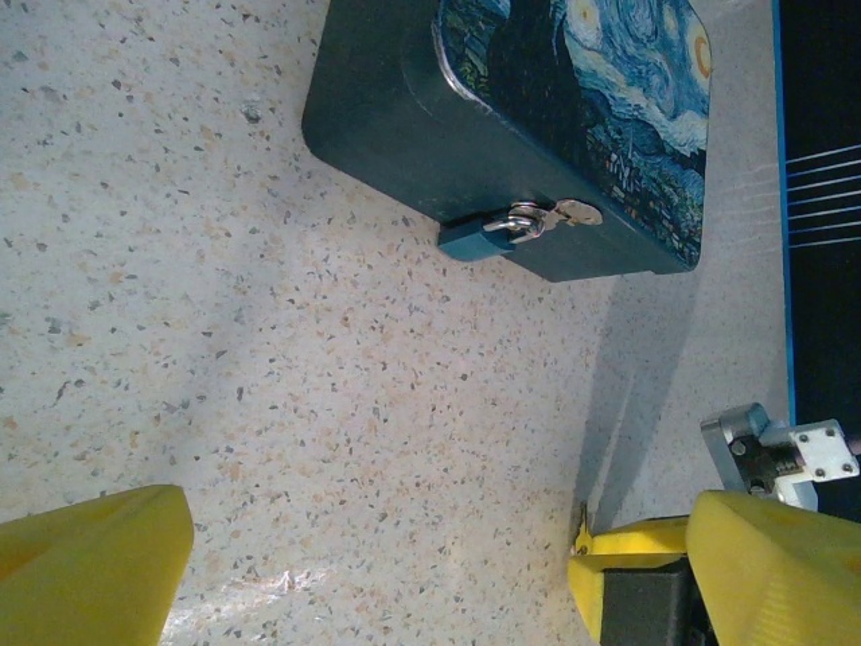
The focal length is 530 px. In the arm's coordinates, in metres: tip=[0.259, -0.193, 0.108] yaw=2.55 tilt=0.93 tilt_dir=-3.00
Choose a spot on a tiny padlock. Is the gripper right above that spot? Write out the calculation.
Tiny padlock: at (501, 232)
Going straight down, the gripper lands at: (218, 452)
Gap right in the picture ~ 0.101 m
Gap up in the picture ~ 0.082 m
Picture right, in the arm's axes = (cos(yaw), sin(yaw)) = (cos(2.55), sin(2.55)) = (-0.830, 0.558)
Picture up, in the arm's axes = (-sin(yaw), cos(yaw)) = (-0.558, -0.830)
Move = gap right * picture right + gap up * picture up = 0.101 * (-0.830, 0.558) + 0.082 * (-0.558, -0.830) = (-0.130, -0.012) m
New position = tip + move = (0.259, -0.193) + (-0.130, -0.012) = (0.129, -0.205) m
Length of the move = sqrt((-0.130)**2 + (-0.012)**2) = 0.131 m
Lined up (within 0.02 m)? 0.131 >= 0.02, so no
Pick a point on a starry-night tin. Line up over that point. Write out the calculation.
Starry-night tin: at (564, 109)
Going straight down, the gripper lands at: (218, 452)
Gap right in the picture ~ 0.077 m
Gap up in the picture ~ 0.110 m
Picture right, in the arm's axes = (cos(yaw), sin(yaw)) = (cos(2.55), sin(2.55)) = (-0.830, 0.558)
Picture up, in the arm's axes = (-sin(yaw), cos(yaw)) = (-0.558, -0.830)
Move = gap right * picture right + gap up * picture up = 0.077 * (-0.830, 0.558) + 0.110 * (-0.558, -0.830) = (-0.125, -0.048) m
New position = tip + move = (0.259, -0.193) + (-0.125, -0.048) = (0.134, -0.241) m
Length of the move = sqrt((-0.125)**2 + (-0.048)**2) = 0.134 m
Already lined up (within 0.02 m)? 0.134 >= 0.02, so no
